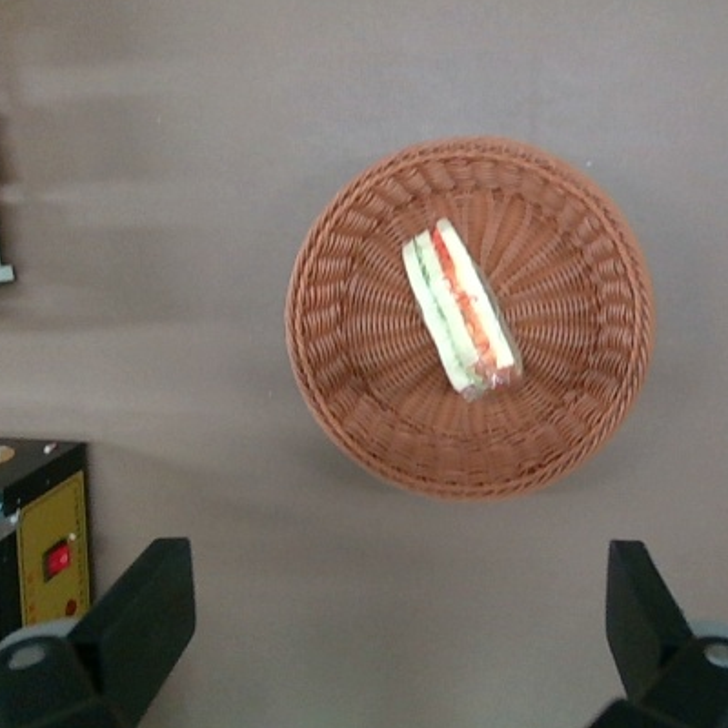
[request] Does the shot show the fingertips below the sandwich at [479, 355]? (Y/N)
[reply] Y.
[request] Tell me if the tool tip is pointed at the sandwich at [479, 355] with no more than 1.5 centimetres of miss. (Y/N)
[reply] N
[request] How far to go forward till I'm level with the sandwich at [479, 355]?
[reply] 12.9 inches more.
